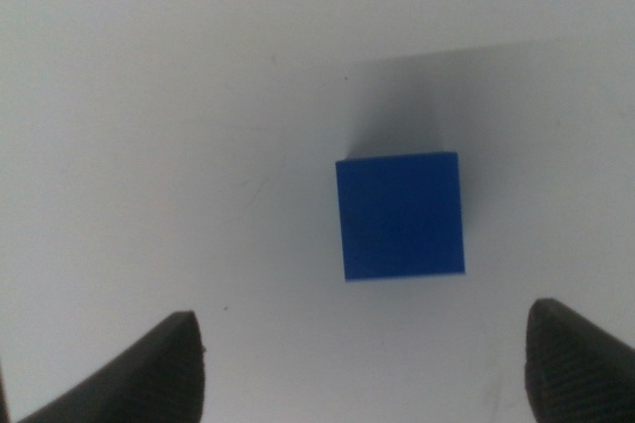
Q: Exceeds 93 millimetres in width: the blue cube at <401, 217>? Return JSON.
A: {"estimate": false}
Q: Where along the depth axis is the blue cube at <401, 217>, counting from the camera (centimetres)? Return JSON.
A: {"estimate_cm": 19.9}
